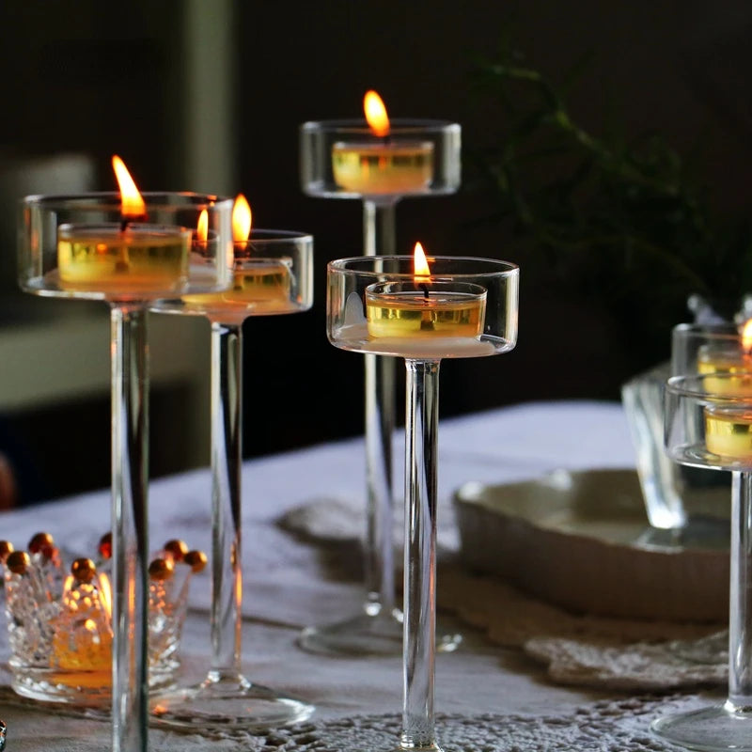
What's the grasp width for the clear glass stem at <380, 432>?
10 millimetres.
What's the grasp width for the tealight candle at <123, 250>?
39 millimetres.
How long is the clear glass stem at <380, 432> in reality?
163 millimetres.
